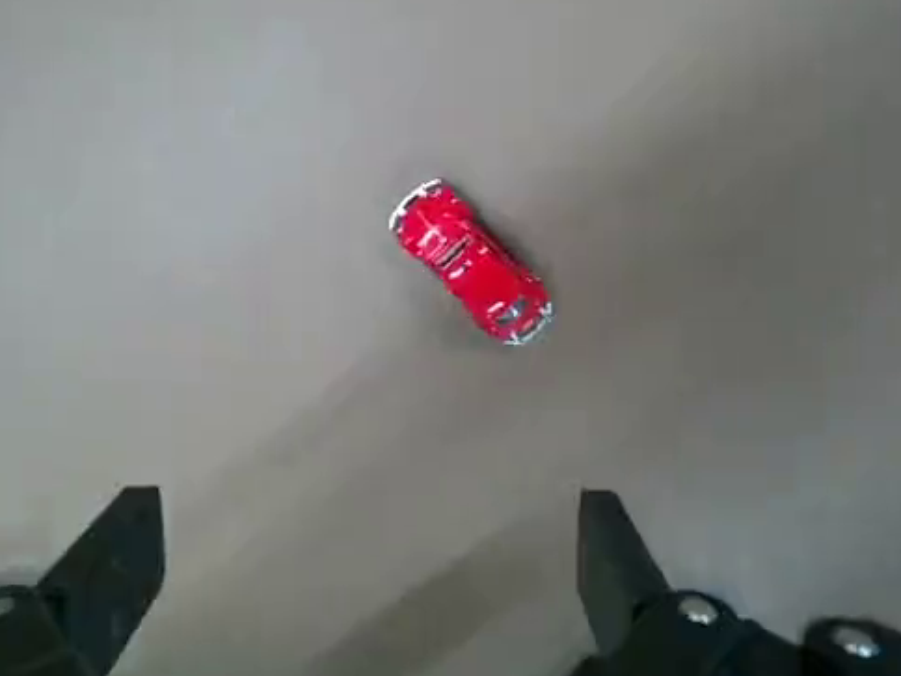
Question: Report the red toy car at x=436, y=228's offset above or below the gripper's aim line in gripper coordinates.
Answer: 39 mm up

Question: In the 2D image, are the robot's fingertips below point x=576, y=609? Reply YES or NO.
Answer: NO

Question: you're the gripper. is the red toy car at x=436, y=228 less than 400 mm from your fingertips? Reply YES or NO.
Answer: YES

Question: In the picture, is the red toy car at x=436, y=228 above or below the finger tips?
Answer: above

